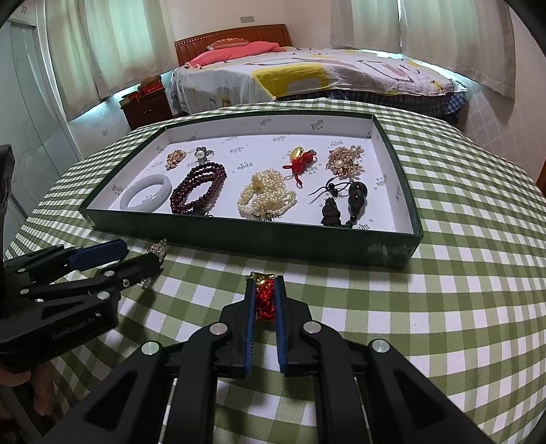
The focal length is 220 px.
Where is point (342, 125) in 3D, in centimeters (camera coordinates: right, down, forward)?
(9.2, -12.8, 26.5)

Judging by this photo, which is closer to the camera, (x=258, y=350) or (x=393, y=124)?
(x=258, y=350)

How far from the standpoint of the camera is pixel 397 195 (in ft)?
0.527

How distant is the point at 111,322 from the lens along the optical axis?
0.079 m

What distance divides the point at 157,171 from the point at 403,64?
53.20 inches

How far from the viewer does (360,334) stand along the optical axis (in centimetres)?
10.8

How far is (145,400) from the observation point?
0.037m

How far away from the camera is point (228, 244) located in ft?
0.511

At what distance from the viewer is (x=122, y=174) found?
0.248m

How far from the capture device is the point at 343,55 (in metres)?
0.930

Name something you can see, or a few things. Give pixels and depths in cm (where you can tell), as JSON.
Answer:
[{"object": "tray", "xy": [271, 238], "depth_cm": 13.8}, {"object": "brooch", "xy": [157, 248]}]

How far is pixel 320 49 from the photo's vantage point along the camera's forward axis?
1768 millimetres

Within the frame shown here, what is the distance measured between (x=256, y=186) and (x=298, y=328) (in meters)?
0.147

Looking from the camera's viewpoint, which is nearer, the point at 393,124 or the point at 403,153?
the point at 403,153

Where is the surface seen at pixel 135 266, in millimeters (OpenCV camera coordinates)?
(-94, 29, 129)

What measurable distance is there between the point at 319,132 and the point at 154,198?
0.223 m

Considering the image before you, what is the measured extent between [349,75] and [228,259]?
0.670 m

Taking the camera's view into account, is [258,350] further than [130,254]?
No
